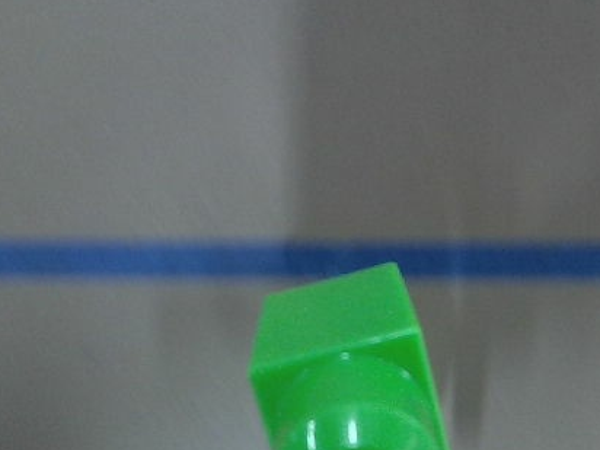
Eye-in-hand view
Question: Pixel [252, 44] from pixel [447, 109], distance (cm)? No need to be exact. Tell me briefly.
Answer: The straight-line distance between pixel [252, 44] and pixel [447, 109] is 6 centimetres.

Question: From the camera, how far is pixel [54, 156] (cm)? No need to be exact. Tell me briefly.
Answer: From where the picture was taken, pixel [54, 156] is about 21 centimetres away.

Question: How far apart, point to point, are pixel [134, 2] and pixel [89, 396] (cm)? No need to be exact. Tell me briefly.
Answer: Between pixel [134, 2] and pixel [89, 396], the distance is 12 centimetres.

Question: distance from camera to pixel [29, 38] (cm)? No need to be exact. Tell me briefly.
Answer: Pixel [29, 38] has a depth from the camera of 21 centimetres.

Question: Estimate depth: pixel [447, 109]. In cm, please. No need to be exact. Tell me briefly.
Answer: The estimated depth of pixel [447, 109] from the camera is 20 centimetres.

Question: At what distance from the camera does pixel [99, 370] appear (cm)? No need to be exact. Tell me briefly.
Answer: From the lens, pixel [99, 370] is about 22 centimetres away.

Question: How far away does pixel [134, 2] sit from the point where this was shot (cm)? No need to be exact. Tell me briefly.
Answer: In this image, the depth of pixel [134, 2] is roughly 20 centimetres.

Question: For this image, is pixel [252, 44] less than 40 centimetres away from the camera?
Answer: Yes

